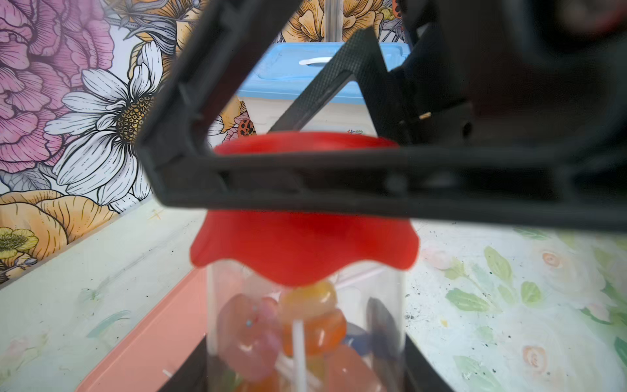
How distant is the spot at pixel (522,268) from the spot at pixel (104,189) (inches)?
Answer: approximately 29.4 in
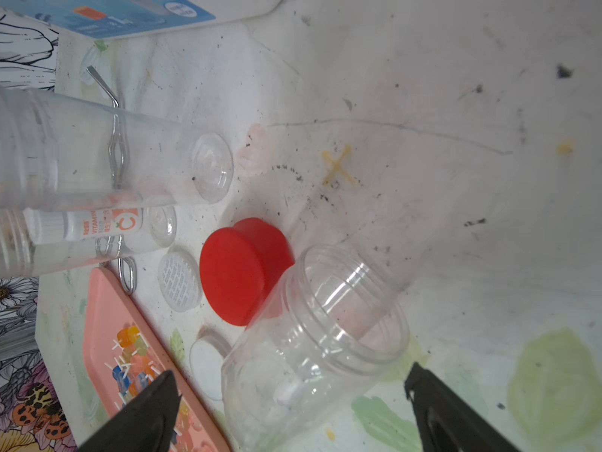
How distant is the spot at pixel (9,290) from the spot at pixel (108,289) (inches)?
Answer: approximately 18.0 in
